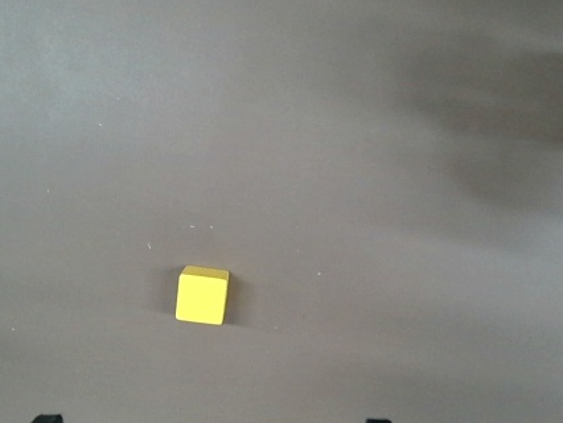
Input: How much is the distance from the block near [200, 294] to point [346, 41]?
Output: The Euclidean distance from the block near [200, 294] to point [346, 41] measures 30.4 cm.
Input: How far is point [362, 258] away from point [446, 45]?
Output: The Euclidean distance from point [362, 258] to point [446, 45] measures 23.8 cm.
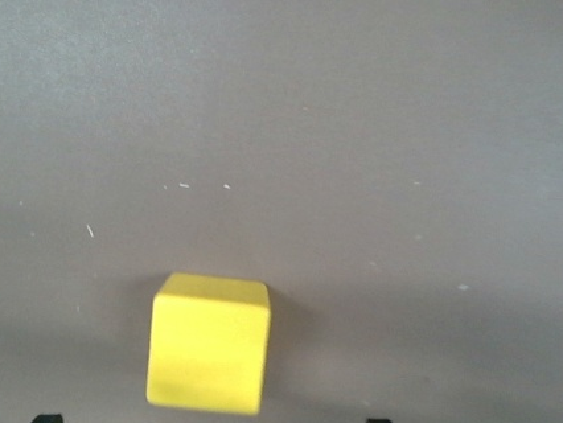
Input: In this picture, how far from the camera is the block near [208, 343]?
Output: Relative to the camera, the block near [208, 343] sits at a depth of 21.8 cm.
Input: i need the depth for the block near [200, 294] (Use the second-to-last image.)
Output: The distance from the camera to the block near [200, 294] comes out to 52.8 cm.
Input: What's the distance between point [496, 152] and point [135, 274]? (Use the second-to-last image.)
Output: Between point [496, 152] and point [135, 274], the distance is 41.5 cm.
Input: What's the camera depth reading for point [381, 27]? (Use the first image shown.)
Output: The depth of point [381, 27] is 54.6 cm.
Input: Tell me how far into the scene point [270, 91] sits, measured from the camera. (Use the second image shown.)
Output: Relative to the camera, point [270, 91] sits at a depth of 25.0 cm.
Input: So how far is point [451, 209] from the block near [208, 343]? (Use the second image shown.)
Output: The estimated distance from the block near [208, 343] to point [451, 209] is 13.5 cm.
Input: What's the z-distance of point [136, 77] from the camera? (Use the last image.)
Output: The camera sees point [136, 77] at a depth of 24.7 cm.
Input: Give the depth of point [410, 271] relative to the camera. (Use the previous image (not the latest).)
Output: Judging by eye, point [410, 271] is 57.1 cm from the camera.
